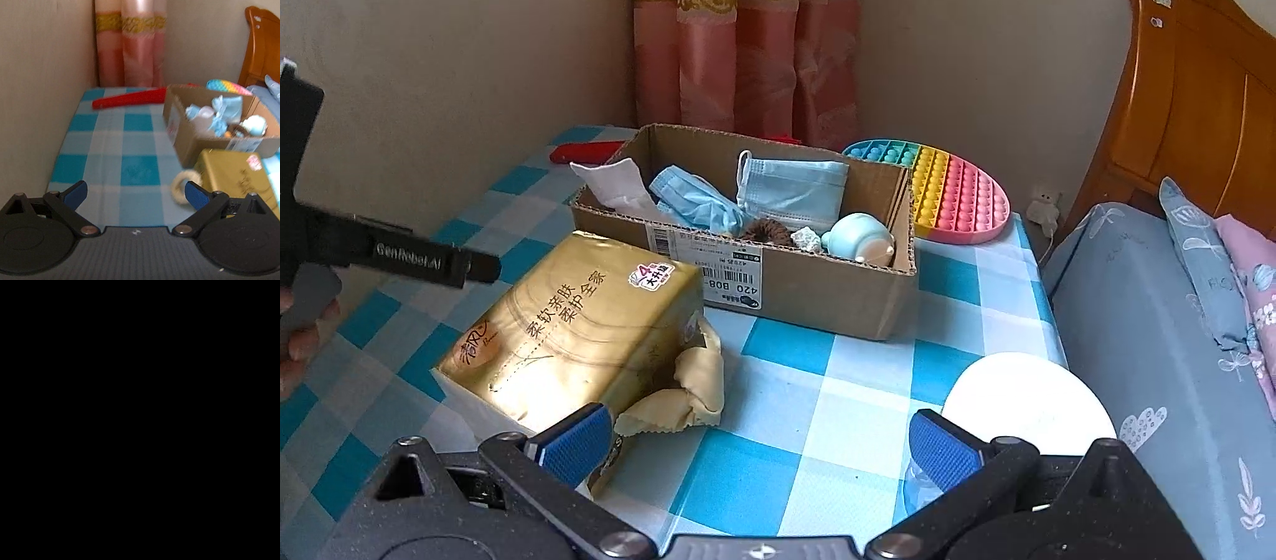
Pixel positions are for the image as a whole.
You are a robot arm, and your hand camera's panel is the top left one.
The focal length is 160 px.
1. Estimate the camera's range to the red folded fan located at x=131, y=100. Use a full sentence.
The range from the camera to the red folded fan located at x=131, y=100 is 0.353 m.
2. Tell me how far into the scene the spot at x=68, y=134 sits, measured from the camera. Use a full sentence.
The depth of the spot at x=68, y=134 is 0.280 m.
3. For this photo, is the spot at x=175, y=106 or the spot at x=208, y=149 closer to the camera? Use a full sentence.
Looking at the spot at x=175, y=106 and the spot at x=208, y=149, what sits nearer the lens is the spot at x=208, y=149.
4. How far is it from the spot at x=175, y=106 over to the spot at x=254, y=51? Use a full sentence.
The segment joining the spot at x=175, y=106 and the spot at x=254, y=51 has a length of 1.002 m.
